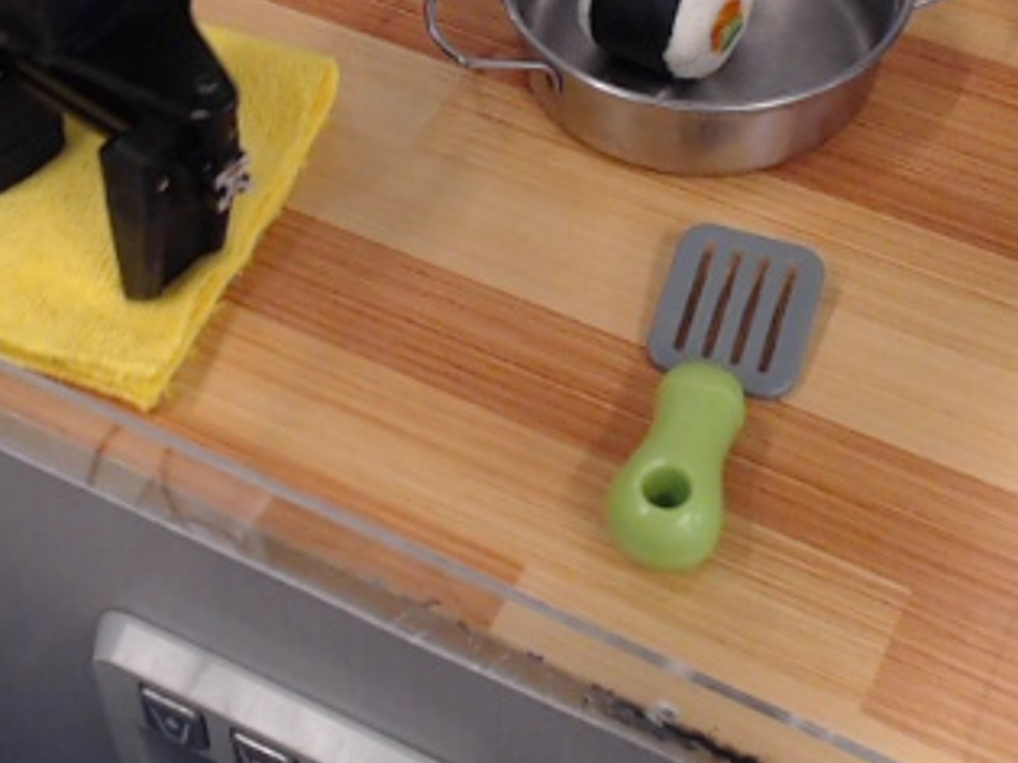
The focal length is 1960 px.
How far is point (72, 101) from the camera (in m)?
0.43
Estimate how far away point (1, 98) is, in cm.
45.7
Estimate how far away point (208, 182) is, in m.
0.40
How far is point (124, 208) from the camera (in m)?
0.42
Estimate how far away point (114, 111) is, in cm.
41.9
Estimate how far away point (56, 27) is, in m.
0.40
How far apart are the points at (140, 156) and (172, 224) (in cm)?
2.0
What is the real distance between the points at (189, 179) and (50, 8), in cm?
4.6
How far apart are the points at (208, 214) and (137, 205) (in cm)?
3.4
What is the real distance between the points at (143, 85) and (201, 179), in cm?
2.3
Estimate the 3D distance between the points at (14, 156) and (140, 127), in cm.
7.3
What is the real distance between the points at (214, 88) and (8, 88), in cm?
8.2
